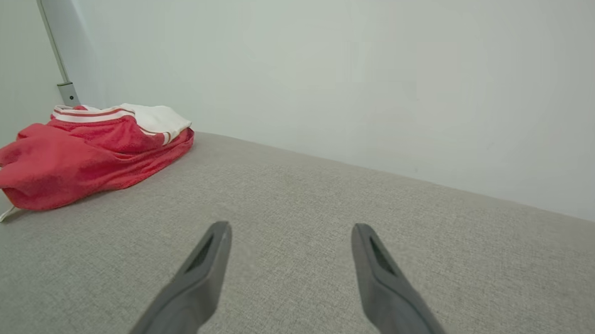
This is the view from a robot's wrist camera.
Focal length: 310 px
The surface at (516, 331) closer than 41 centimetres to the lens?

Yes

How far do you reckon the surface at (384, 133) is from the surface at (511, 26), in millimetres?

I'd say 240 millimetres.

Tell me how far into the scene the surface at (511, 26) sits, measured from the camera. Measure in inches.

Somewhere near 16.8 inches.

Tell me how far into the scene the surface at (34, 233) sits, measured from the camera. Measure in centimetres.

Close to 28.5 centimetres.

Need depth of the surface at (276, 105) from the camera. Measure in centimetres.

That's 69.4 centimetres.

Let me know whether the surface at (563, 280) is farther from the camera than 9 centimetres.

Yes

